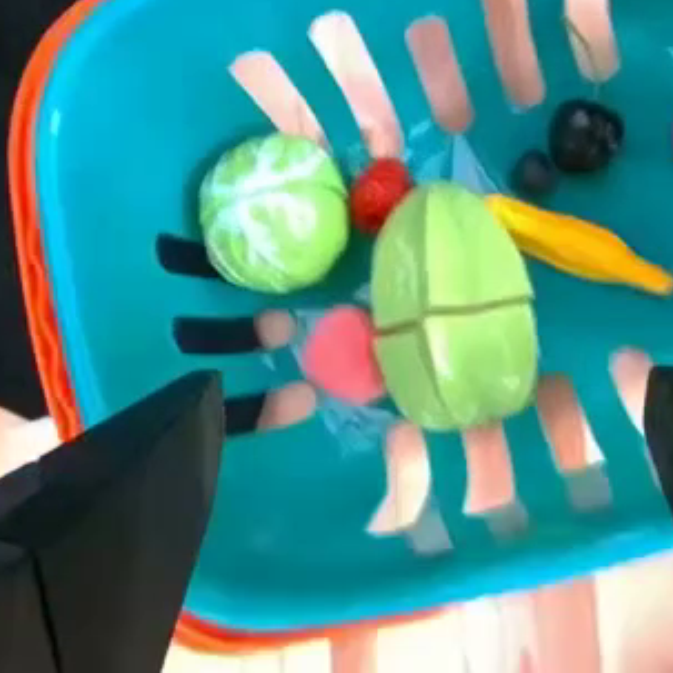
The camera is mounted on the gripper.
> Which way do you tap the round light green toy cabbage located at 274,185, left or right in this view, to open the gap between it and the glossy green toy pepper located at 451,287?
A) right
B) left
B) left
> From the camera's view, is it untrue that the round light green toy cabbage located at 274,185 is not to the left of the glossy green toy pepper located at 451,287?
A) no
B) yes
B) yes
